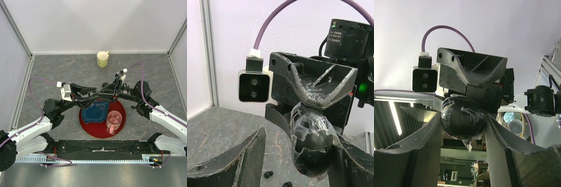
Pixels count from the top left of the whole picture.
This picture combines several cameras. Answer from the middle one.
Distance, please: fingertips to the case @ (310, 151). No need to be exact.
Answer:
5 cm
